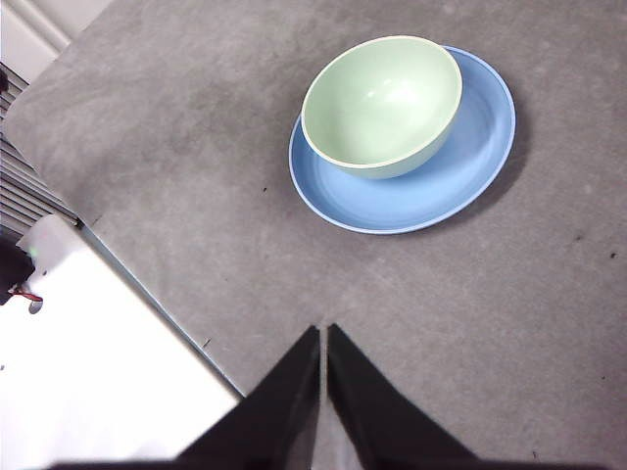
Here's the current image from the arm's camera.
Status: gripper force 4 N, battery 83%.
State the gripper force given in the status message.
4 N

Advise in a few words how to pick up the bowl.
Grip its rim gently.

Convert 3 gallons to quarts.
12 quarts

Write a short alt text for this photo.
Pale green bowl on a blue plate

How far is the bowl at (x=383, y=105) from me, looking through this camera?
16.5 inches

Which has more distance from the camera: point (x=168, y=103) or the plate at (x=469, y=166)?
point (x=168, y=103)

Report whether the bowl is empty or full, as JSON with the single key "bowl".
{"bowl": "empty"}

